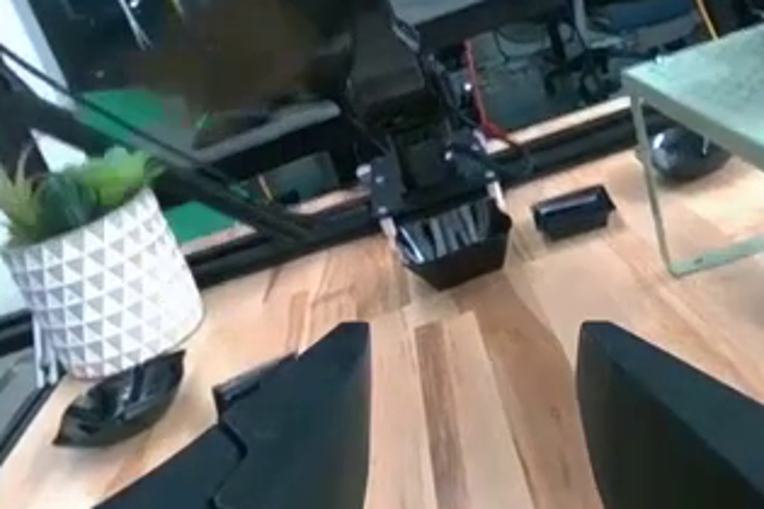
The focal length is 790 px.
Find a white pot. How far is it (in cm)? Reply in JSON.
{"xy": [107, 284], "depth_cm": 62.9}
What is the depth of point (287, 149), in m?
1.11
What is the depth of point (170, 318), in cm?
66.4
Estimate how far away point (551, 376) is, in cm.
44.8
